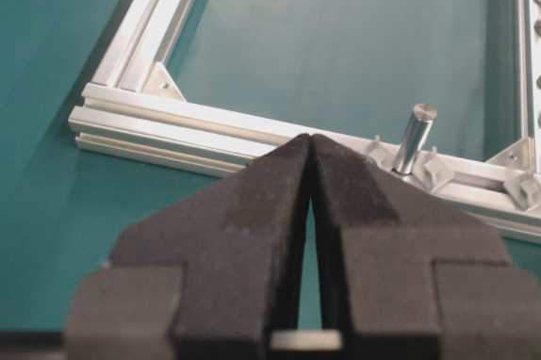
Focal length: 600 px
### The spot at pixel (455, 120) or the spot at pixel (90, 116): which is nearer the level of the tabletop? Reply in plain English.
It's the spot at pixel (455, 120).

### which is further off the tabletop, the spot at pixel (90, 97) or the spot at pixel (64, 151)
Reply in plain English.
The spot at pixel (90, 97) is higher.

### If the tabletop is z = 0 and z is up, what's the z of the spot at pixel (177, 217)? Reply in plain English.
It's 9.5 inches up.

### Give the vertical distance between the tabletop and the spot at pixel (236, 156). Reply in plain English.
It's 0.9 inches up.

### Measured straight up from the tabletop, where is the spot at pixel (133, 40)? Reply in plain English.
It's 0.8 inches up.

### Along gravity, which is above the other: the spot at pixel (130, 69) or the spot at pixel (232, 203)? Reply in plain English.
It's the spot at pixel (232, 203).

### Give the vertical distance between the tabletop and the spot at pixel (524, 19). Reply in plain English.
It's 0.7 inches up.

